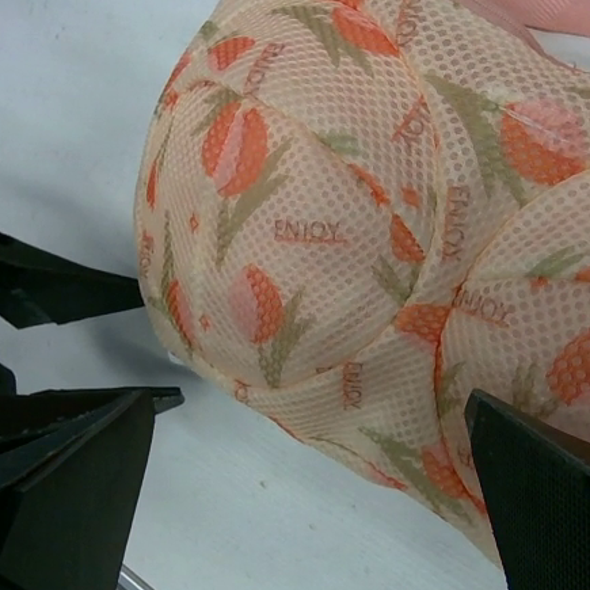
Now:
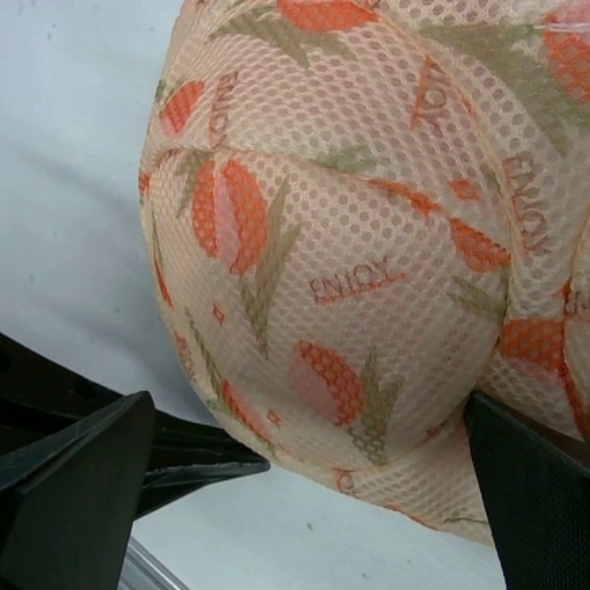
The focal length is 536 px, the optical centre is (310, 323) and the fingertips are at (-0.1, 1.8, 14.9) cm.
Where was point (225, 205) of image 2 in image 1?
[236, 140]
